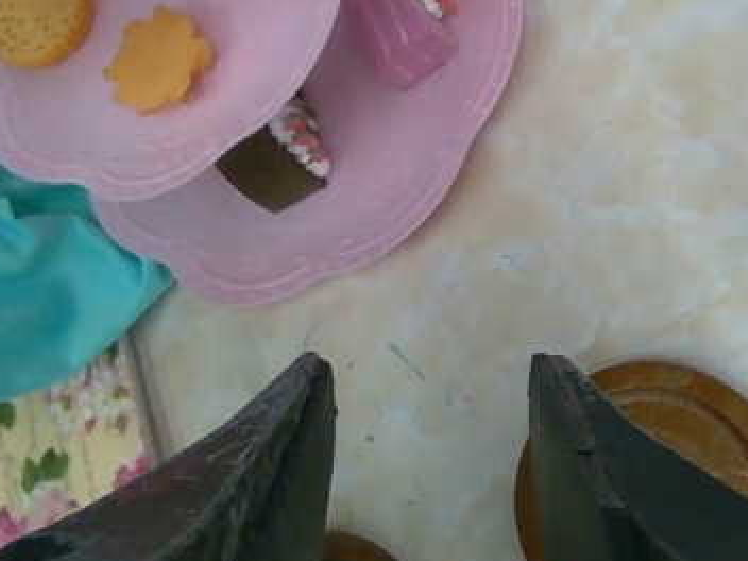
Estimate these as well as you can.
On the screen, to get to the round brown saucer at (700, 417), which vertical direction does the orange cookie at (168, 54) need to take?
down
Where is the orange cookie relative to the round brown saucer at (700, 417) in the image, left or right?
left
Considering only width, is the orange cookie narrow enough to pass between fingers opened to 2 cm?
no
